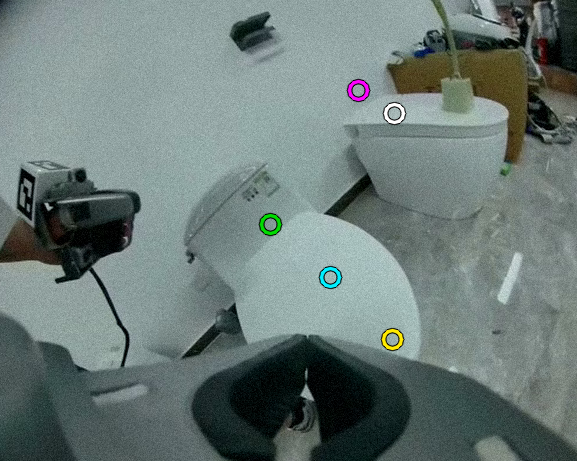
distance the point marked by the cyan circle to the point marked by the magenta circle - 1.125 meters.
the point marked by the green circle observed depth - 0.593 meters.
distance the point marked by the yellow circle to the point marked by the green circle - 0.477 meters.
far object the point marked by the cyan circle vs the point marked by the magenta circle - The point marked by the magenta circle.
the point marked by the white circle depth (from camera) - 0.595 meters.
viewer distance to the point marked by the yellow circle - 0.208 meters.
